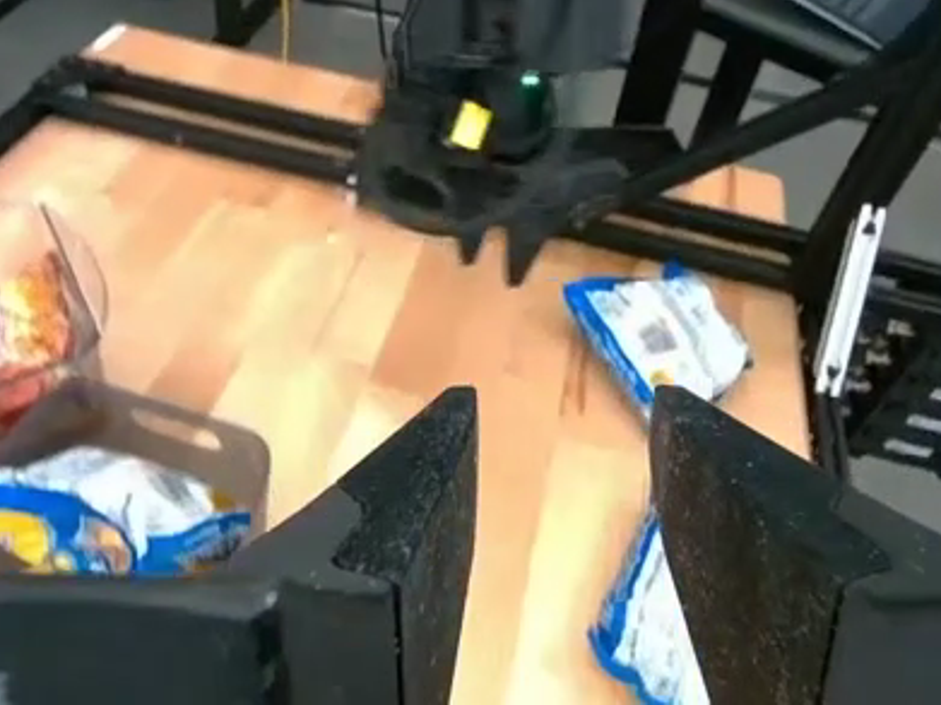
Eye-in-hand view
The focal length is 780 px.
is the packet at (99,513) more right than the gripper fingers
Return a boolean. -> False
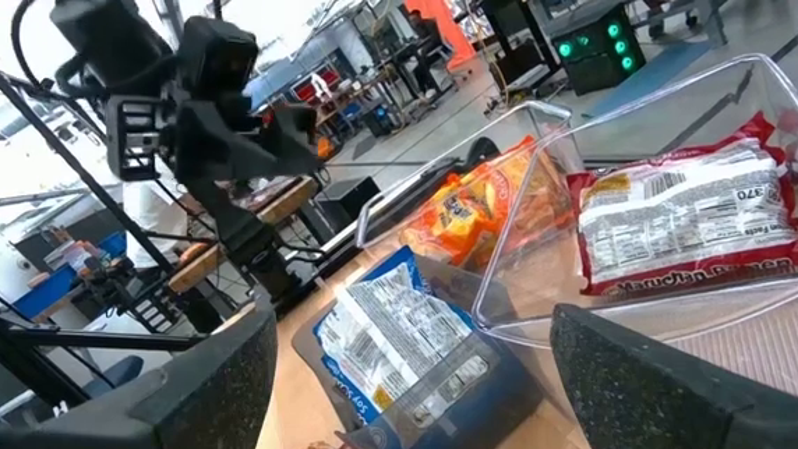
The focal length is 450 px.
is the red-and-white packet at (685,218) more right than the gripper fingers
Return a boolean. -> True
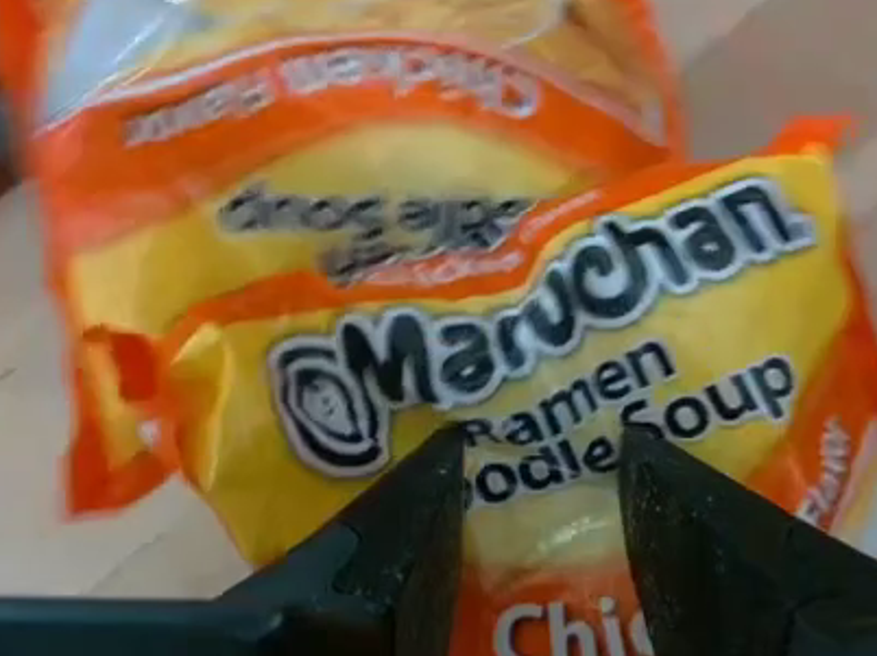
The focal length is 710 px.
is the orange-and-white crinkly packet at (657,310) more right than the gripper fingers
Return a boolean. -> True
